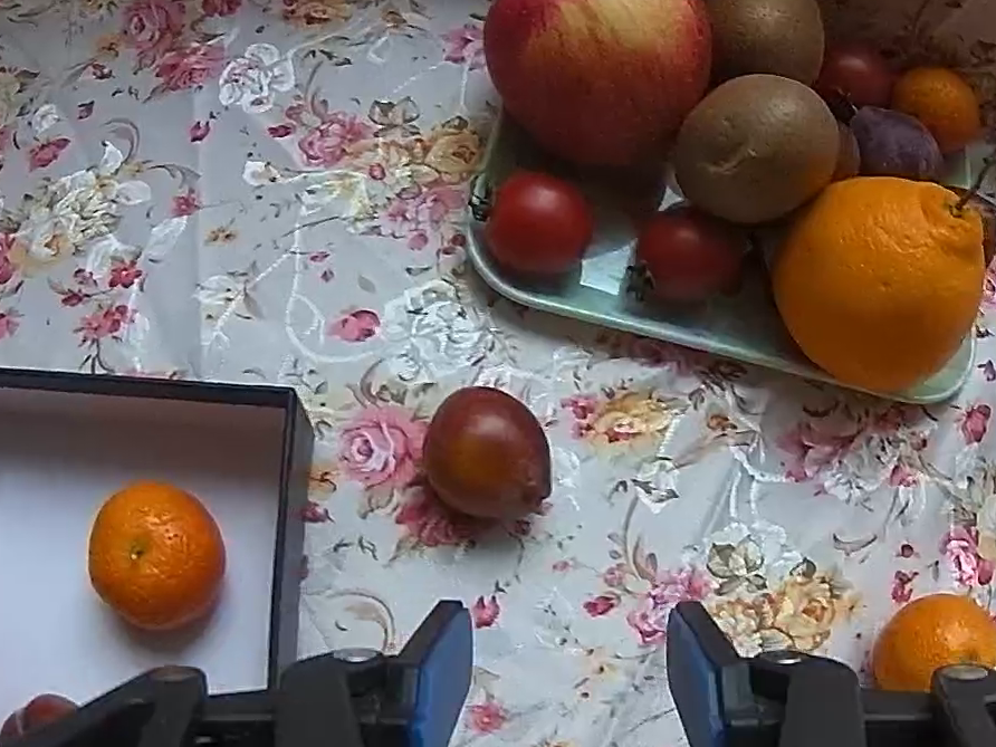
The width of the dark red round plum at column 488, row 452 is 38mm.
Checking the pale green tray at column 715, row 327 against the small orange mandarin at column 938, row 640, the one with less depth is the small orange mandarin.
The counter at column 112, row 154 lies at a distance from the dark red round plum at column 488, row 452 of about 189mm.
